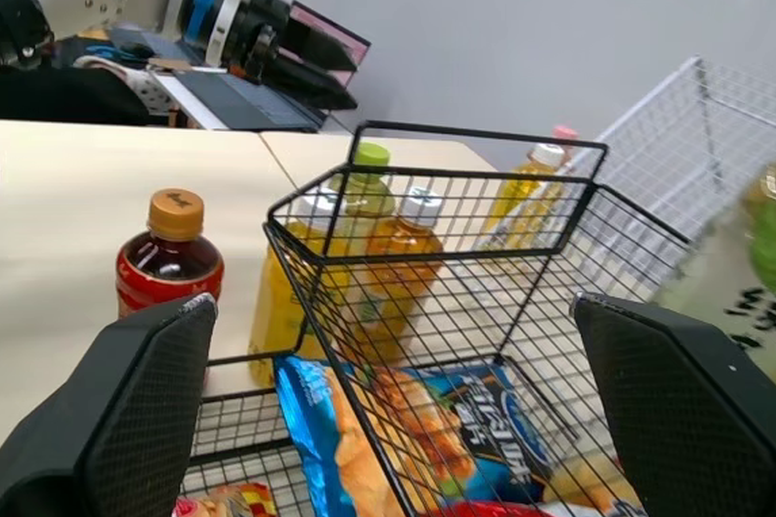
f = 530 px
[INFO] the gold cap at pixel column 175, row 218 width, estimated: 2.9 centimetres.
[INFO] closest to lens, the red bottle at pixel column 169, row 261 or the yellow bottle at pixel column 278, row 318: The red bottle.
